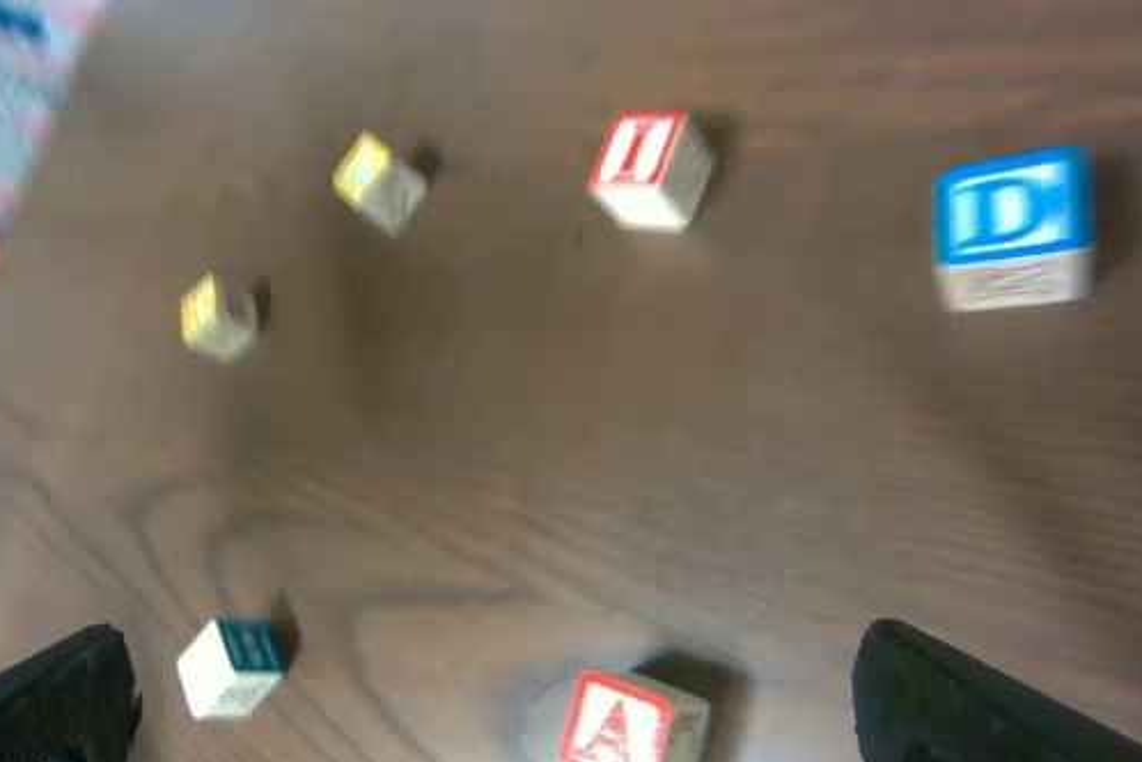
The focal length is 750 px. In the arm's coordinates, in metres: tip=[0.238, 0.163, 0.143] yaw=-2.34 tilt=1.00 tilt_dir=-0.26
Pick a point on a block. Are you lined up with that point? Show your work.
Block: pixel (1012, 203)
Where the gripper would land if it went straight down: (812, 706)
Gap right in the image ≈ 0.075 m
Gap up in the image ≈ 0.118 m
Image right, in the arm's axes = (cos(yaw), sin(yaw)) = (cos(-2.34), sin(-2.34)) = (-0.696, -0.718)
Image up, in the arm's axes = (-sin(yaw), cos(yaw)) = (0.718, -0.696)
Move = gap right · image right + gap up · image up = 0.075 · (-0.696, -0.718) + 0.118 · (0.718, -0.696) = (0.033, -0.136) m
Target = tip + move = (0.238, 0.163) + (0.033, -0.136) = (0.271, 0.027) m
Length of the move = √(0.033² + (-0.136)²) = 0.140 m
Lined up (within 0.02 m)? 0.140 ≥ 0.02, so no
